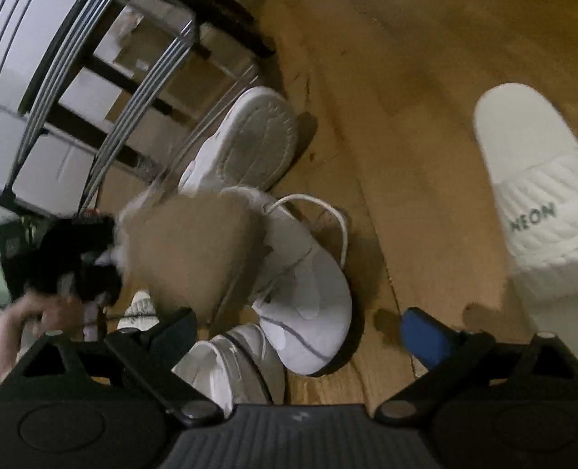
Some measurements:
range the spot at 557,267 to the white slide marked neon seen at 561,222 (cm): 3
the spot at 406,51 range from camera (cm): 39
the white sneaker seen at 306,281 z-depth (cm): 32
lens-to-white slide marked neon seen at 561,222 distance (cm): 15
